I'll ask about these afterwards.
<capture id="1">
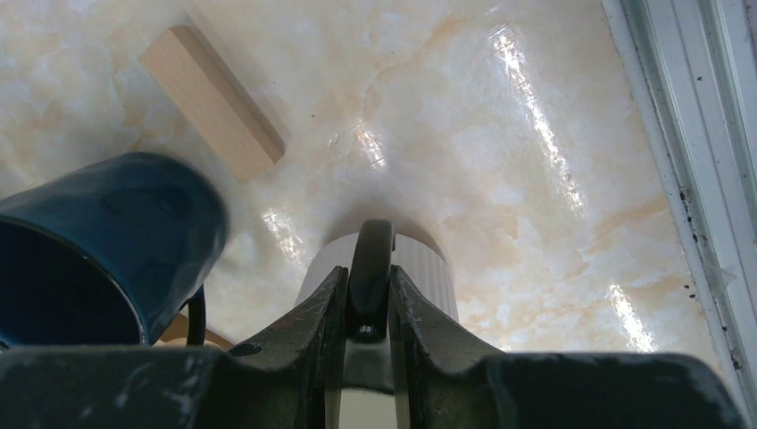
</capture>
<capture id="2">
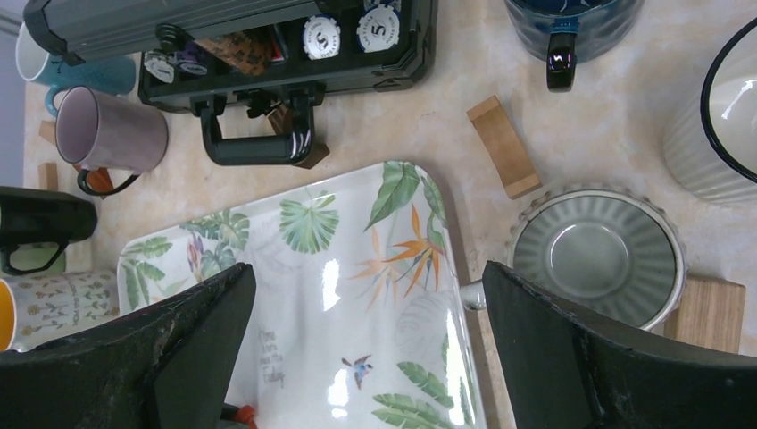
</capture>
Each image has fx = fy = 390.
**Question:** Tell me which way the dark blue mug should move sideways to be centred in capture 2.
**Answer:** left

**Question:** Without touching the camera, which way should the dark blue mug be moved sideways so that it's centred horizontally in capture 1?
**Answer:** right

